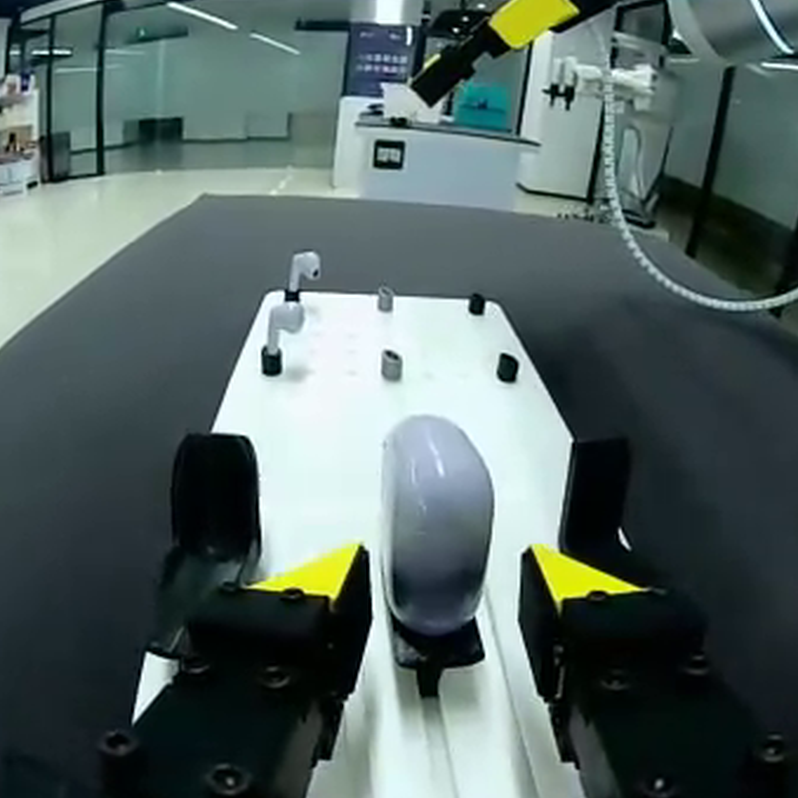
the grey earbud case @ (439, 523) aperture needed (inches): 0.9
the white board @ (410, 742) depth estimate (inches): 3.8
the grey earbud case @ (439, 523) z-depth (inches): 3.7
